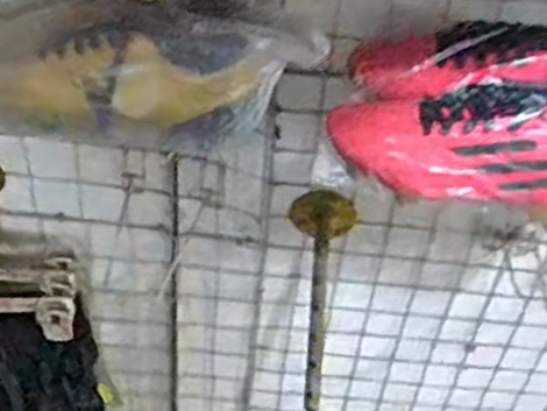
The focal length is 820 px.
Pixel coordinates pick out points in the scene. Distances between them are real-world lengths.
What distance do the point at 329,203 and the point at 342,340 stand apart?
254 millimetres

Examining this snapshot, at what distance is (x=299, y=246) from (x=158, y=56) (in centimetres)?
41.8

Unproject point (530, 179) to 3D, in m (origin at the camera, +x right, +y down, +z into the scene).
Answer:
(0.205, -0.020, 0.659)

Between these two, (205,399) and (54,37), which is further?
(205,399)

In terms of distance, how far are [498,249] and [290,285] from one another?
0.860 ft

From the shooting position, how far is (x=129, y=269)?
104.0 centimetres

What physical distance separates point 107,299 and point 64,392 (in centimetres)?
14.3

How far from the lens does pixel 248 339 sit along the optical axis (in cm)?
112.9

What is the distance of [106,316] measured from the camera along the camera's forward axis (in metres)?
1.097

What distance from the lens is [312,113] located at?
86.1 centimetres

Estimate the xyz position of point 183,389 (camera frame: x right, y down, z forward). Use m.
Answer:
(-0.136, 0.278, 1.220)

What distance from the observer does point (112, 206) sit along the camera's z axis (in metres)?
0.966

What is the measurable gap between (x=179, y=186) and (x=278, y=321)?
27.1 centimetres

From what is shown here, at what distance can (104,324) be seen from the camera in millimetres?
1108

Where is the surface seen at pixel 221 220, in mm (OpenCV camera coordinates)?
(-61, 18, 968)

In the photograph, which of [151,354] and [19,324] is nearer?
[19,324]

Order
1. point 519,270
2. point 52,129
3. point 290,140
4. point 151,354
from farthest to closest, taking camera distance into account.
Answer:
1. point 151,354
2. point 519,270
3. point 290,140
4. point 52,129

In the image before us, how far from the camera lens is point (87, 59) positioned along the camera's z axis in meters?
0.629

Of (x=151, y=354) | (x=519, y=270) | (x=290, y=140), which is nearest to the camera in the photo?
(x=290, y=140)

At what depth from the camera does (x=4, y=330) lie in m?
0.933

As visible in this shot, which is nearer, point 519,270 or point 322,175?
point 322,175

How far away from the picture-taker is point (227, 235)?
987 mm

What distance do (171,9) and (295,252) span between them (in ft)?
1.363
